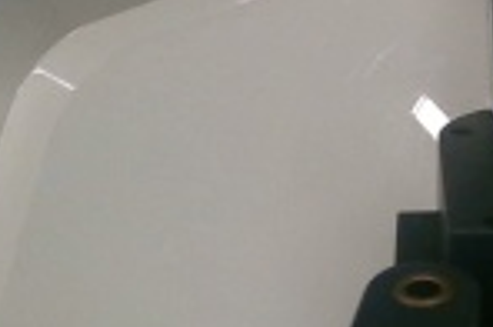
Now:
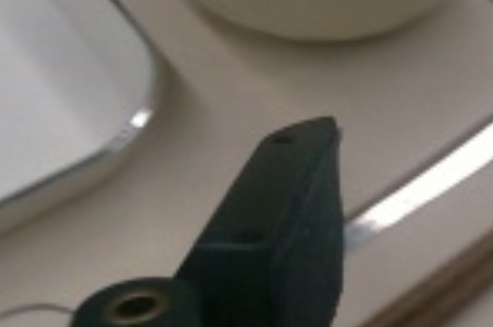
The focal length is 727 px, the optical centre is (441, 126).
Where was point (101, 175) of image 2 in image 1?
out of view
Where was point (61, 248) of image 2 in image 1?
out of view
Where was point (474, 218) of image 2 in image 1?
out of view
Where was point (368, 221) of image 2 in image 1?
out of view
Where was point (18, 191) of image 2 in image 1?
out of view
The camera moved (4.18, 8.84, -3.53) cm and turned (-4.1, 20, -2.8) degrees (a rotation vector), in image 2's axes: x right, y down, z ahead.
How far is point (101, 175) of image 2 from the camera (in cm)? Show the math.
Same point in image 1: out of view, so can't triangulate
Estimated depth ≈ 18.2 cm
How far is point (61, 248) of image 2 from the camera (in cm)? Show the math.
Same point in image 1: out of view, so can't triangulate
Estimated depth ≈ 16.9 cm
